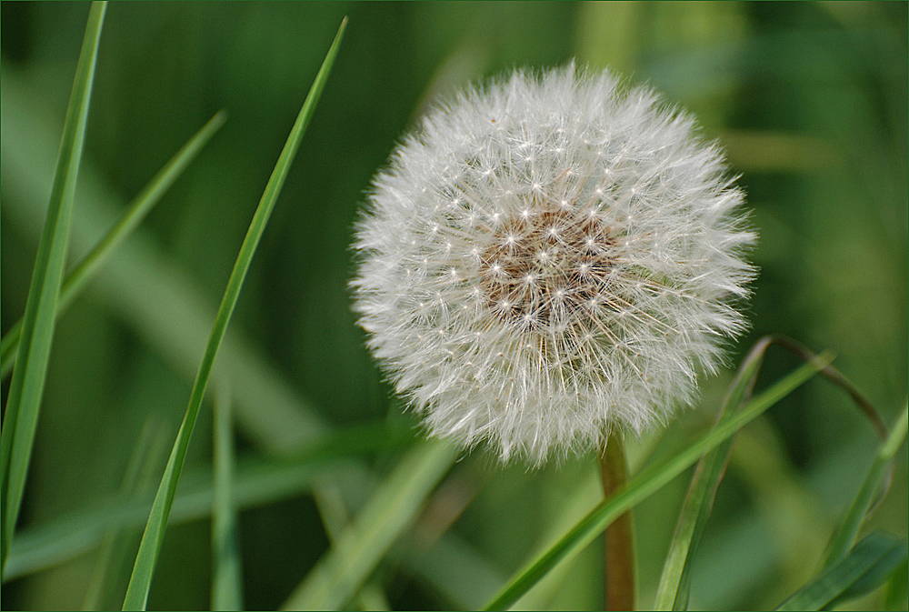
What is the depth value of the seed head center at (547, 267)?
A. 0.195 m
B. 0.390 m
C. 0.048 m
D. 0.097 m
D
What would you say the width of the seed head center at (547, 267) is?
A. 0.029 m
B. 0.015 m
B
